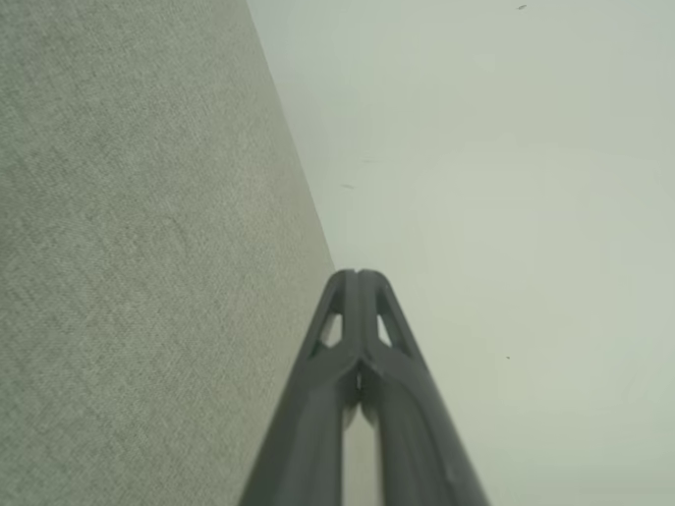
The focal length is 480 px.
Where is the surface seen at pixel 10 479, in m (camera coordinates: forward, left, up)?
(0.139, 0.100, -0.070)

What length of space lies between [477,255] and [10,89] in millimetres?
514

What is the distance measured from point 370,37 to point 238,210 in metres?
0.27

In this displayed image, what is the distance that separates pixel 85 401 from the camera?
16.8cm

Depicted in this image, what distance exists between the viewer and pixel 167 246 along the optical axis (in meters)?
0.23

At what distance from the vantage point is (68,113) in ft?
0.58

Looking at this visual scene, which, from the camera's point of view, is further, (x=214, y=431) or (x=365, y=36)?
(x=365, y=36)

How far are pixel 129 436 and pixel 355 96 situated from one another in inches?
16.42

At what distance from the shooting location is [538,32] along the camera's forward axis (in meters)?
0.46

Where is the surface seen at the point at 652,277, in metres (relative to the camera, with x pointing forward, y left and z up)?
(0.564, -0.381, -0.029)

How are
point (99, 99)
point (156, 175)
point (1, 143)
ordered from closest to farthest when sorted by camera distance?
point (1, 143)
point (99, 99)
point (156, 175)

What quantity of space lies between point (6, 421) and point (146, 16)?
0.20m

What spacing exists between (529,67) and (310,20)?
0.22 m

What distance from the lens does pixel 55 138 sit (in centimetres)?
16.9

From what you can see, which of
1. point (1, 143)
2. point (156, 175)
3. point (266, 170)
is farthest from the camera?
point (266, 170)

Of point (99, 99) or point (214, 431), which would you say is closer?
point (99, 99)

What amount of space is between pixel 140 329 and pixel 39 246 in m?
0.06

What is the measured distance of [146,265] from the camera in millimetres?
208

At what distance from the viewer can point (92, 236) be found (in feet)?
0.59

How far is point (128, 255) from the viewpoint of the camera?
0.20 meters

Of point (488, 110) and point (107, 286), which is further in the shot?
point (488, 110)

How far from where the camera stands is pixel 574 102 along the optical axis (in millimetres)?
480

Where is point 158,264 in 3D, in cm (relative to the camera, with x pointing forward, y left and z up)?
(21.7, 8.2, -0.5)
